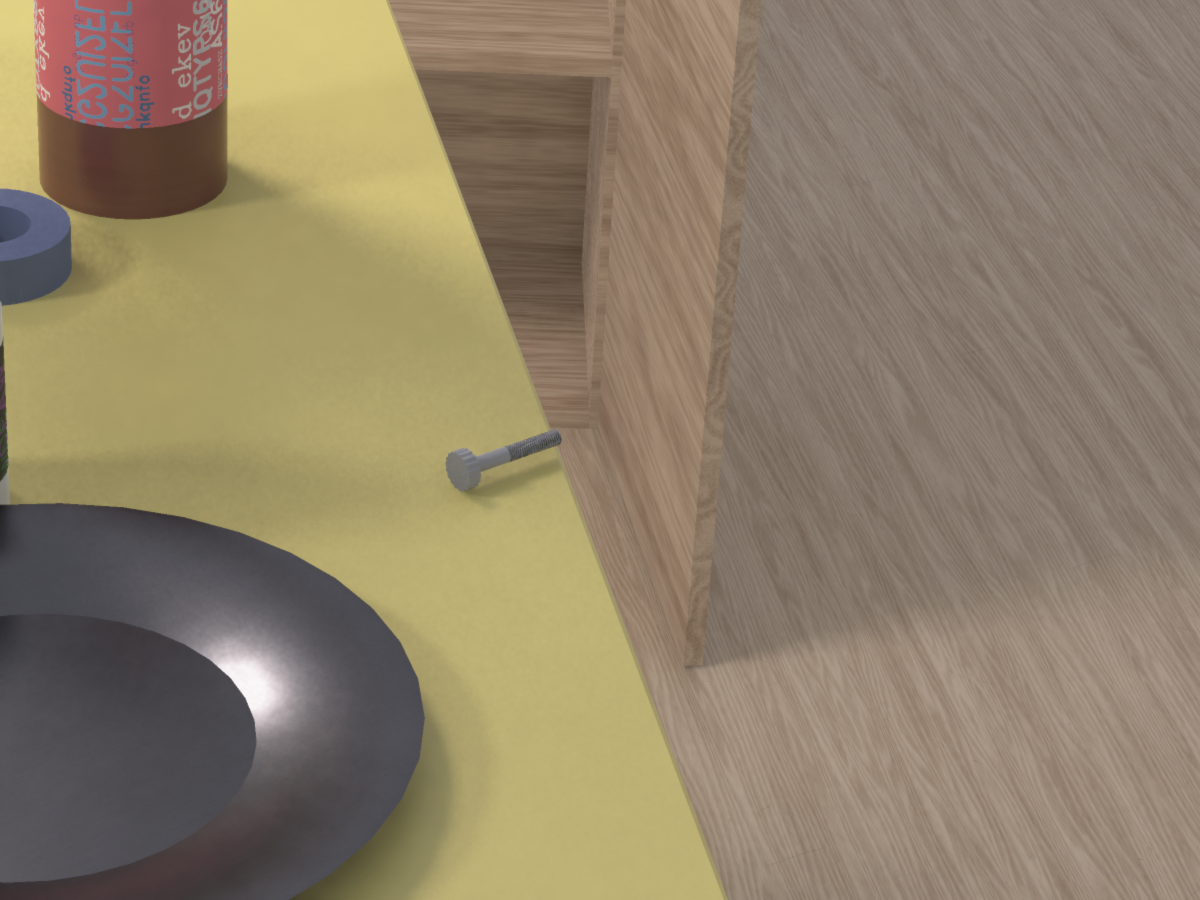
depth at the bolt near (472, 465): 3.7 feet
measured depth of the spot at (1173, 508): 8.4 feet
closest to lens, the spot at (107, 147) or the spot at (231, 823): The spot at (231, 823)
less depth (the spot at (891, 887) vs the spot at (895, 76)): The spot at (891, 887)
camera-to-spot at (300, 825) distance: 3.1 feet
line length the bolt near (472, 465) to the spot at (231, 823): 0.7 feet
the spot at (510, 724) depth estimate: 3.4 feet
